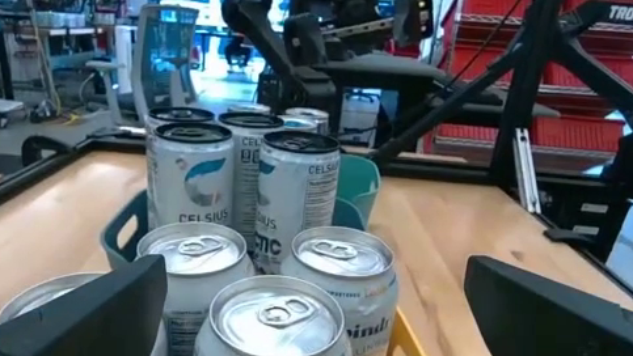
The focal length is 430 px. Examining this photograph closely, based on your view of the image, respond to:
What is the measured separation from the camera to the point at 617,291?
0.436 meters

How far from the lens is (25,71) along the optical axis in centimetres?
376.9

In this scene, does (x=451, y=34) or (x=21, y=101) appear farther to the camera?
(x=21, y=101)

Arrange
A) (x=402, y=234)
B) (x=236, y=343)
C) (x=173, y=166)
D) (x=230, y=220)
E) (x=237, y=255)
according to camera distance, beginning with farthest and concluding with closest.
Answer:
(x=402, y=234)
(x=230, y=220)
(x=173, y=166)
(x=237, y=255)
(x=236, y=343)

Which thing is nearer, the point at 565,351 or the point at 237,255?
the point at 565,351

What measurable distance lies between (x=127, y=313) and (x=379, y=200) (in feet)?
1.728

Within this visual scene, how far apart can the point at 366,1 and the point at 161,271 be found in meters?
0.507

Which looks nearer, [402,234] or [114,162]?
[402,234]

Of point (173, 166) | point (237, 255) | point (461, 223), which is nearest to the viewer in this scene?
point (237, 255)

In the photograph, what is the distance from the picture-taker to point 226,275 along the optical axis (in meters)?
0.197

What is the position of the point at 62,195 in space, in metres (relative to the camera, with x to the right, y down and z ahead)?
(-0.317, 0.022, 0.505)

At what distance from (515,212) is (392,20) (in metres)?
0.310

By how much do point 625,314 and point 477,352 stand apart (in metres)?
0.290

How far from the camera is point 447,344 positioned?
334 millimetres

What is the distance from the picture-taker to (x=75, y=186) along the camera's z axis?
53.6cm

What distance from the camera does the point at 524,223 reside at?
0.572 metres

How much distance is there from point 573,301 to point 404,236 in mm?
426

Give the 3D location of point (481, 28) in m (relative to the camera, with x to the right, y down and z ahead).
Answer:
(0.911, -0.832, 2.459)

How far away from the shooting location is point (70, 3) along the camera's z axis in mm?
3645

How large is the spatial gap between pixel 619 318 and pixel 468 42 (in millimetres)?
2676

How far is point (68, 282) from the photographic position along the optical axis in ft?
0.554

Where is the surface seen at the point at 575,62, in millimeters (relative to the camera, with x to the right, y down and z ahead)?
(429, -192, 739)

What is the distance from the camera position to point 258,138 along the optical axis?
1.047 ft
